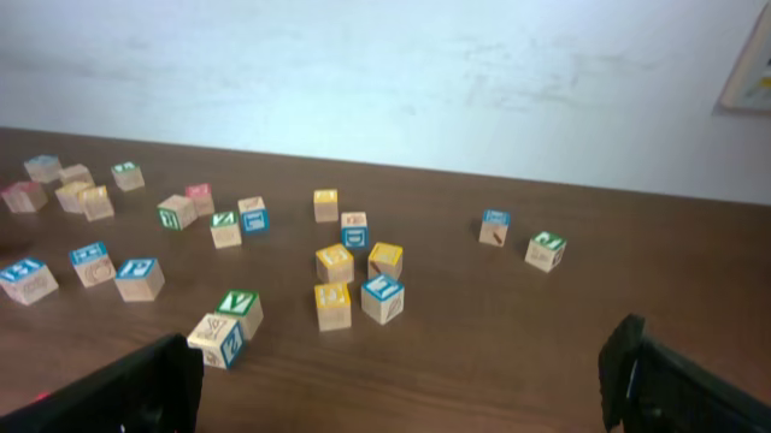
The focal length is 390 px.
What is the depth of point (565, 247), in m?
0.48
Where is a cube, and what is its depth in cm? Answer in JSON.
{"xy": [381, 289], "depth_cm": 37.1}
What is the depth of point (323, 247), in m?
0.47
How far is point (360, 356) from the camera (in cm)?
34.2
